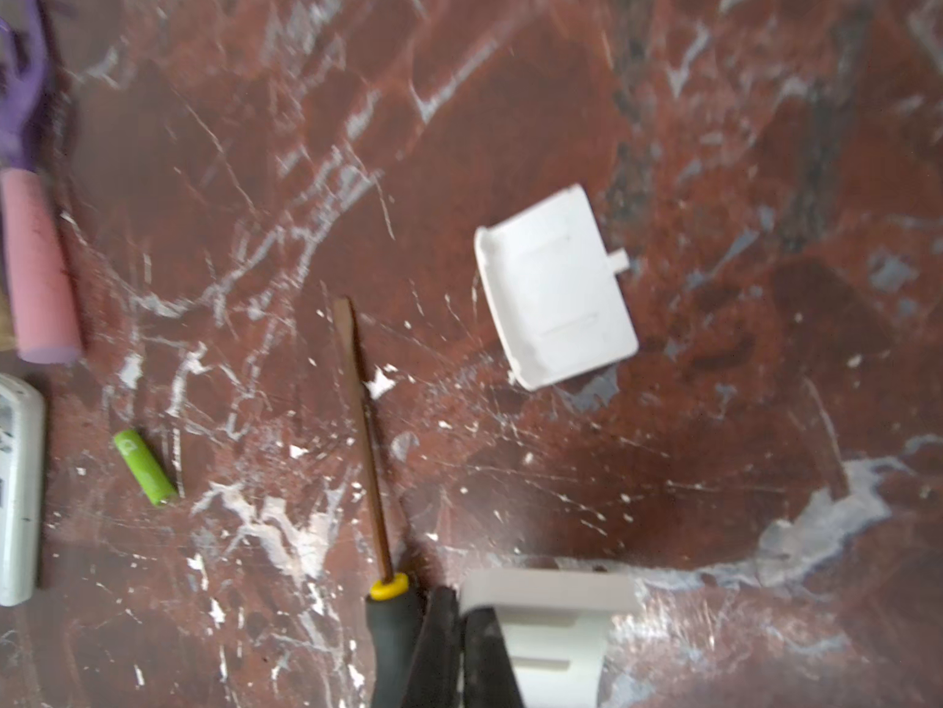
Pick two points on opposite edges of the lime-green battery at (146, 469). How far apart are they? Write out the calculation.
Real span ≈ 4.4 cm
Edge pixels: (121, 431), (167, 502)
Span in pixels = √((167 - 121)² + (502 - 431)²) = 85 px
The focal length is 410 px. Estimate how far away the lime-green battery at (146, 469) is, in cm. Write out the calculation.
Distance from the camera = focal length × real span / span in pixels = 410 × 4.4 / 85 = 21.2 cm
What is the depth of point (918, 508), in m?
0.10
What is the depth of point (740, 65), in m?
0.10
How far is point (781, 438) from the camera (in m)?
0.10
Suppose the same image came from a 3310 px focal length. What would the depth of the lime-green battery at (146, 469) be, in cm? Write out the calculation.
Distance from the camera = focal length × real span / span in pixels = 3310 × 4.4 / 85 = 171.3 cm
